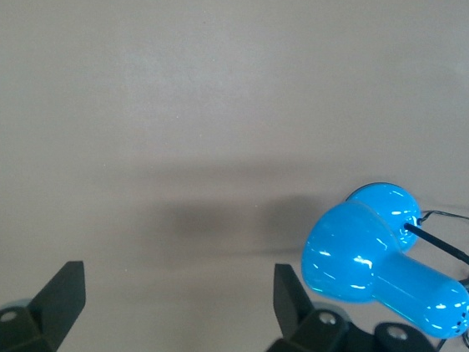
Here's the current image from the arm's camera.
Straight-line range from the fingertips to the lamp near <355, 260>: 232 millimeters.
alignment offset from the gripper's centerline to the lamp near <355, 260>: 164 millimeters right, 66 millimeters down.
